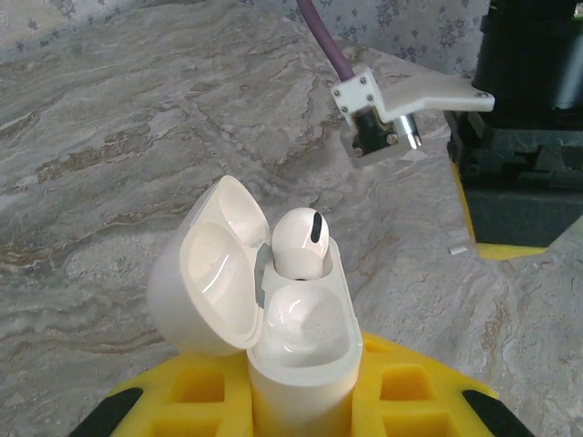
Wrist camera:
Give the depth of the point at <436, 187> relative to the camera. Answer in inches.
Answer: 15.4in
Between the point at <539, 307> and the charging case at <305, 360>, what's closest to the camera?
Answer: the charging case at <305, 360>
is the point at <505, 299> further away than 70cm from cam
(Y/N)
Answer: N
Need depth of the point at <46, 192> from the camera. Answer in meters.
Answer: 0.324m
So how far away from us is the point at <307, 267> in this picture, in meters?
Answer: 0.074m
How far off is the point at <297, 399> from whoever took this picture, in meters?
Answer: 0.055m
